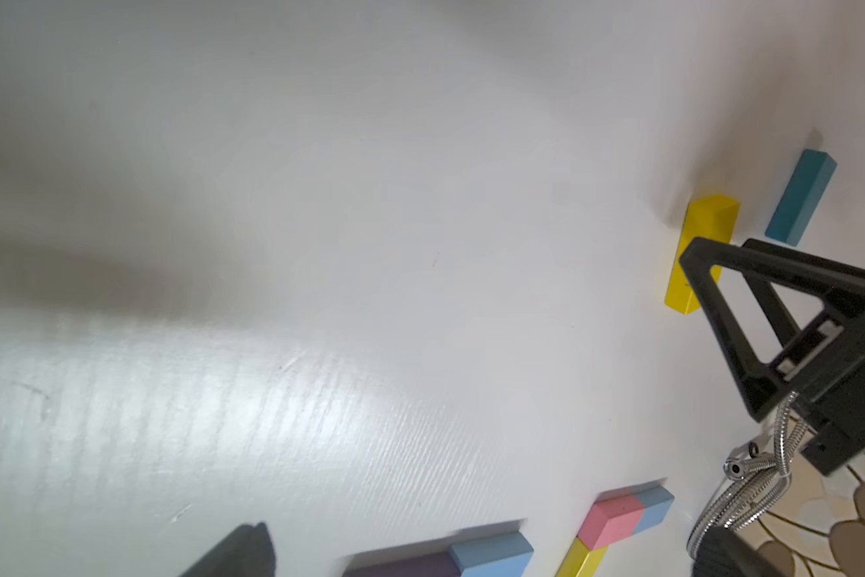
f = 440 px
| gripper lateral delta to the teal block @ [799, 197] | right by 21.7 cm |
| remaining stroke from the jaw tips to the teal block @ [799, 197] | 23.7 cm |
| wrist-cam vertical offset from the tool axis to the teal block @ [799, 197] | up by 1.0 cm |
